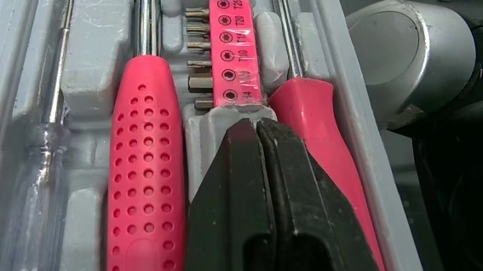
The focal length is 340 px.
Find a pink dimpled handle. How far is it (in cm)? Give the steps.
Location: (146, 215)
Edges: (110, 177), (183, 178)
Size in the image = √((183 − 110)² + (178 − 177)²) = 73 px
Actual size ≈ 2.0 cm
Depth = focal length × actual size / size in the image = 340 × 2.0 / 73 = 9.3 cm
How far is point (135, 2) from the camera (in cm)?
12.6
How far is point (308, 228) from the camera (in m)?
0.057
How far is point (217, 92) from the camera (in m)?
0.110
